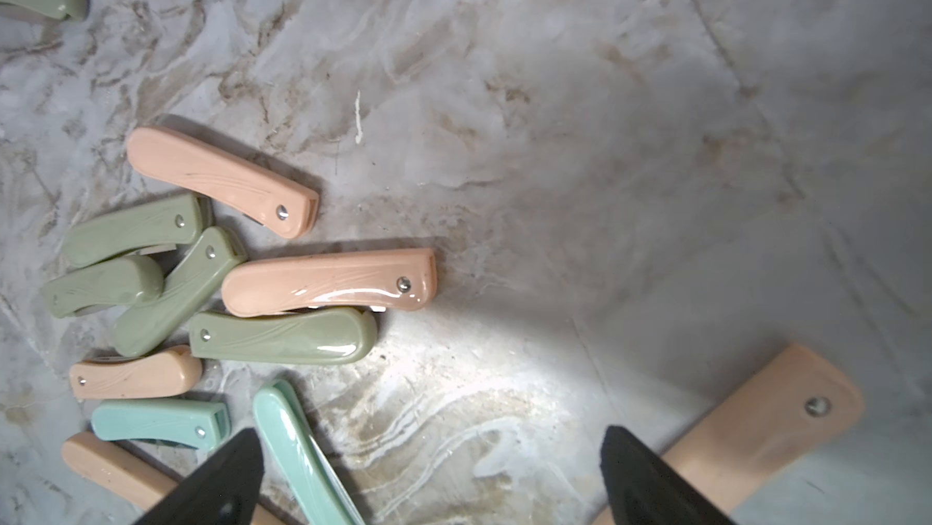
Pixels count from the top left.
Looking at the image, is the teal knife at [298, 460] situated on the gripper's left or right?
I'd say left.
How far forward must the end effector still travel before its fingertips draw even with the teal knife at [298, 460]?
37 mm along the approach axis.
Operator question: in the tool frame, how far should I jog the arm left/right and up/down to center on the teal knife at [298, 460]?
Move the gripper 61 mm left and 61 mm down.
